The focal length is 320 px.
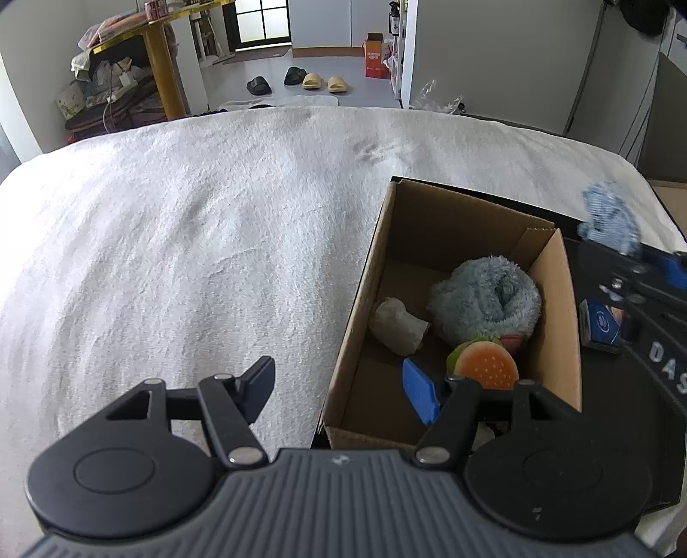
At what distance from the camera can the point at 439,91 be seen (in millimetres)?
1111

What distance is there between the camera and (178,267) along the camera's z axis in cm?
31.3

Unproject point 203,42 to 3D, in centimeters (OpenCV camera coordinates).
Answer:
(-114.8, -205.4, 191.5)

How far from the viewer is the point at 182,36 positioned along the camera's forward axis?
3.179 feet

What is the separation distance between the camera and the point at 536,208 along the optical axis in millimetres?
307

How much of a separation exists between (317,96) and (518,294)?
62.83 inches

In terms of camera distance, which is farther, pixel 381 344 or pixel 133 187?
pixel 133 187

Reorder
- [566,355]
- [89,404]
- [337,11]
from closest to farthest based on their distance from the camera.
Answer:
[566,355]
[89,404]
[337,11]

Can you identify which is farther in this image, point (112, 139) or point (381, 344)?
point (112, 139)

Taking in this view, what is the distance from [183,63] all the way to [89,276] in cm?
133.2

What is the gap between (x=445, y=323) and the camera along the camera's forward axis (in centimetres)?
21.2

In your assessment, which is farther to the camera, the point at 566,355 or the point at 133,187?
the point at 133,187

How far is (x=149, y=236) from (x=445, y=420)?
39.4cm

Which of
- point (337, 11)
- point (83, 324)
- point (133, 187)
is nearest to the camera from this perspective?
point (83, 324)

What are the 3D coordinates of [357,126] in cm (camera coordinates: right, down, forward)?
(2.7, -25.8, 47.1)

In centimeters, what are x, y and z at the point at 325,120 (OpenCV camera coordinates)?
(-2.5, -27.7, 48.4)

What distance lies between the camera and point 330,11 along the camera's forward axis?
5.294 ft

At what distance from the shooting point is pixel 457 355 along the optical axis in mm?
187

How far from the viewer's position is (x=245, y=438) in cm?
6.5

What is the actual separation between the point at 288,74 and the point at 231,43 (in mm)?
1276

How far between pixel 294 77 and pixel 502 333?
1.845 metres

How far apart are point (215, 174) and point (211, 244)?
14.2cm

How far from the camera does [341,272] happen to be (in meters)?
0.299
